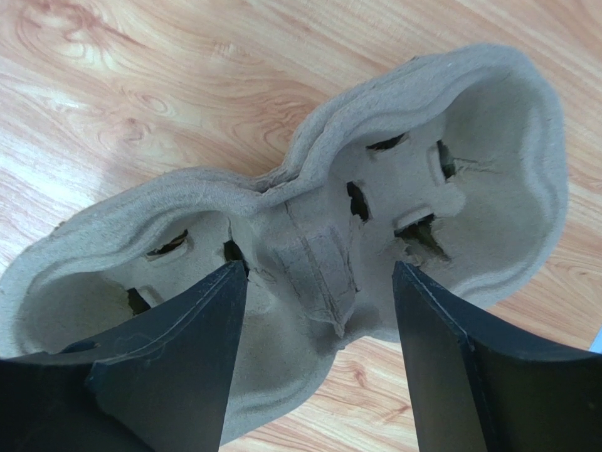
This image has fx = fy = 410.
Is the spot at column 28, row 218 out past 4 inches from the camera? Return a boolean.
True

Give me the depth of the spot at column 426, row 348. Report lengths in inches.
4.0 inches.

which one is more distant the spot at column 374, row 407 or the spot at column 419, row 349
The spot at column 374, row 407.

